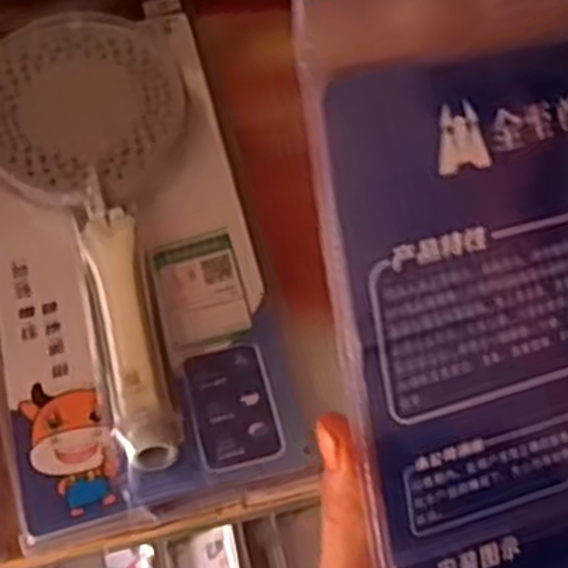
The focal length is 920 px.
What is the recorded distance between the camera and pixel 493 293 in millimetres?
275

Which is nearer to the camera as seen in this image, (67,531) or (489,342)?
(489,342)

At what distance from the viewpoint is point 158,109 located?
0.491 metres

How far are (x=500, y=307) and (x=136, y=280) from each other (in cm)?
21.6

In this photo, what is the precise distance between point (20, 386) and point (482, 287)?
0.818ft

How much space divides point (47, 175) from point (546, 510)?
29.8 cm

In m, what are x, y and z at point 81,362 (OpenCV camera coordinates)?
(-0.096, 0.038, 0.445)

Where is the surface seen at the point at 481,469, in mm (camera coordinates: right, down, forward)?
(61, 58, 280)

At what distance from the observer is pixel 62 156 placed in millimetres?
478

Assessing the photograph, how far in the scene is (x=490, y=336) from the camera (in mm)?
276

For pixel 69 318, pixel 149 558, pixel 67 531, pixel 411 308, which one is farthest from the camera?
pixel 149 558

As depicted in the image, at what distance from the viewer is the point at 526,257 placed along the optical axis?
0.908 ft

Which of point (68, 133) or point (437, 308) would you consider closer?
point (437, 308)

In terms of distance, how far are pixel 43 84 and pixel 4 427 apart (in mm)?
179

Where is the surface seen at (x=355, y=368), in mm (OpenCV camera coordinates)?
(20, 24, 259)

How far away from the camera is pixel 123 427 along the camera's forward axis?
382mm

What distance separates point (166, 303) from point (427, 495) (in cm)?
21.3

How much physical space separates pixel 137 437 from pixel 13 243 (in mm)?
153

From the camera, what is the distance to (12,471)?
0.419 meters

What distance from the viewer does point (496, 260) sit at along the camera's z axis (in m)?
0.273

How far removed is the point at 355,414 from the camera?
261mm

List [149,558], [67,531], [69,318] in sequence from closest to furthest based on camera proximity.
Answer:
1. [67,531]
2. [69,318]
3. [149,558]
